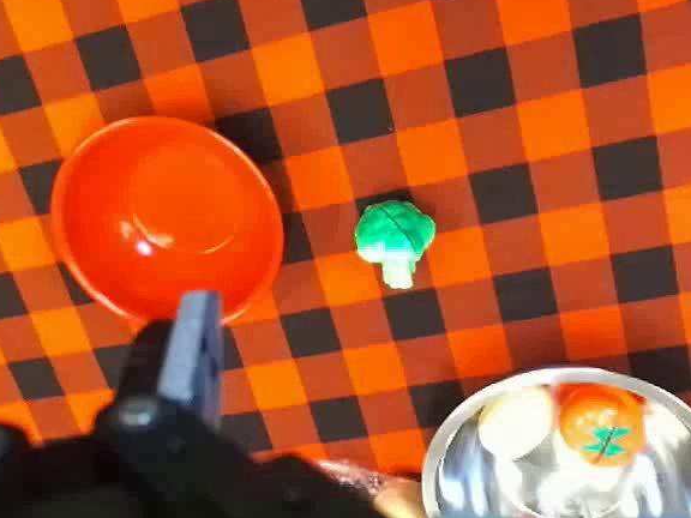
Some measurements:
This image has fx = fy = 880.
**Question:** Which way should the camera pan to push the silver bowl at pixel (545, 488) further from the centre of the view, right or left?
**Answer:** Left

**Question:** Poking the silver bowl at pixel (545, 488) so it moves toward the image's vertical centre line: left or right side?
**Answer:** Right

